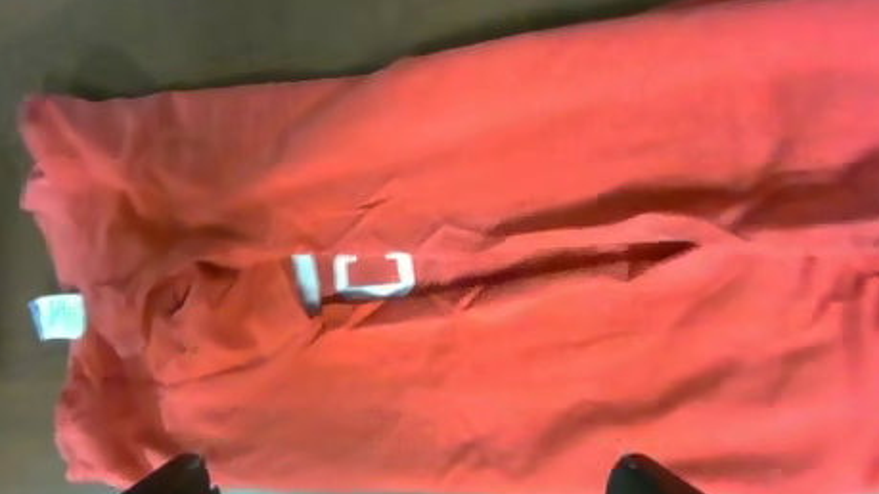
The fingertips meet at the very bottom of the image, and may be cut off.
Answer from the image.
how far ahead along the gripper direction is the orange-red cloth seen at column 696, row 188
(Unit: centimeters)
Around 19 cm
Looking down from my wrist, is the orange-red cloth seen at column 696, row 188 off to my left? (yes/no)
No
